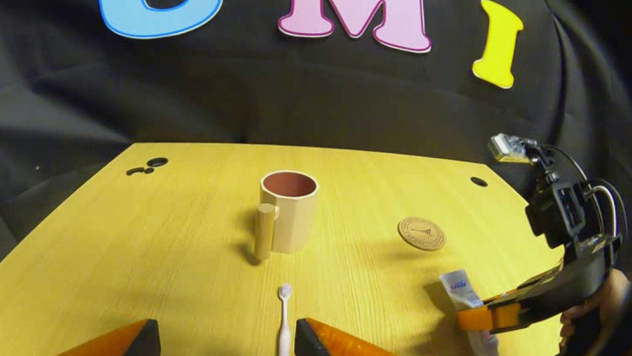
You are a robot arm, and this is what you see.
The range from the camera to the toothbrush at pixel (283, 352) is 21.8 cm.
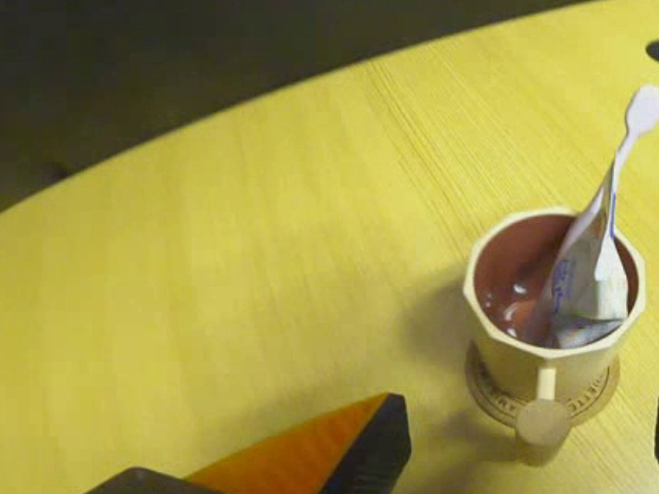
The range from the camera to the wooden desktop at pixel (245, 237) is 44.1 cm.
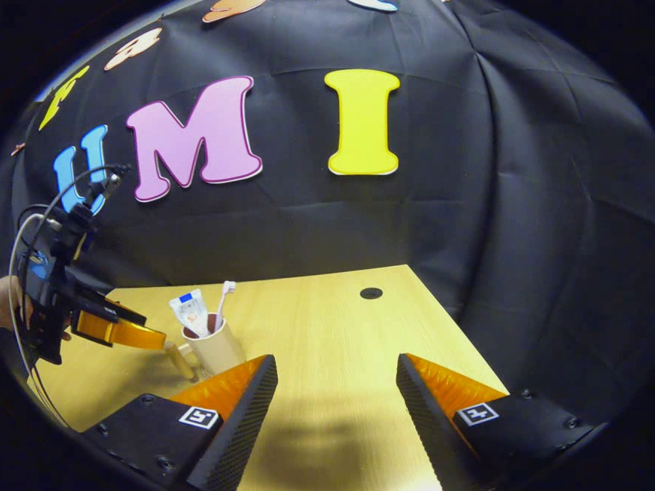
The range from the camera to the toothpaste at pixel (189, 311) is 28.3 cm.
